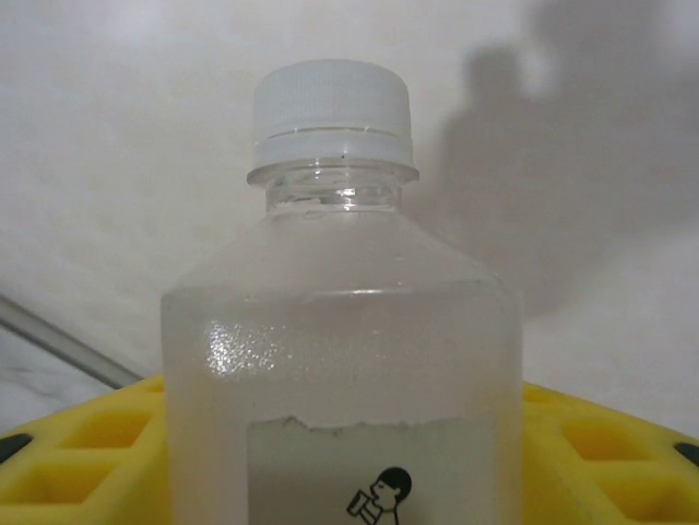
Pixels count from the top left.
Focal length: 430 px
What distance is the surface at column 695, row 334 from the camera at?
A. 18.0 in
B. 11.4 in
A.
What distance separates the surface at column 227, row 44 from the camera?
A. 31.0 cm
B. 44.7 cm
A.
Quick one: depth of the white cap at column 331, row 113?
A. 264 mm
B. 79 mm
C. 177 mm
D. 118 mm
B.
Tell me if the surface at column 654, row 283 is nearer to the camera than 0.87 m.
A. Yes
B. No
A.
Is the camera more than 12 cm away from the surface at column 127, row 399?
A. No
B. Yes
A.
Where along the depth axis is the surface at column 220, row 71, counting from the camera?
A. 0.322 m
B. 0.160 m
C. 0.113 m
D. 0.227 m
A.
